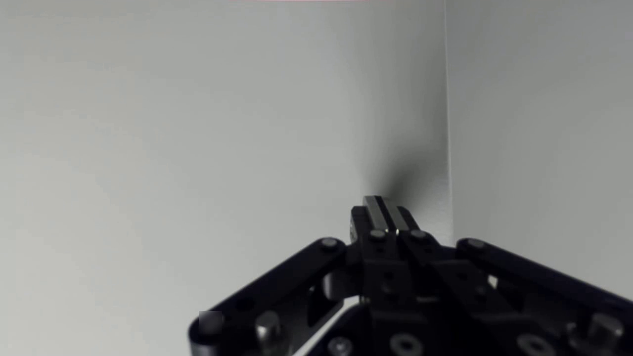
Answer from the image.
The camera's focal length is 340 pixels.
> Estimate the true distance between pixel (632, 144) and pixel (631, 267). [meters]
0.112
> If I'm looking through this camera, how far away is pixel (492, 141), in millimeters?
356
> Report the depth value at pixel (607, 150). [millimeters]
316
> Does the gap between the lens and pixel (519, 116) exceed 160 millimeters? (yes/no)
yes
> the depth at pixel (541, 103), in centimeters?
34.3
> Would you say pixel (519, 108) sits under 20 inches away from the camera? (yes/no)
yes
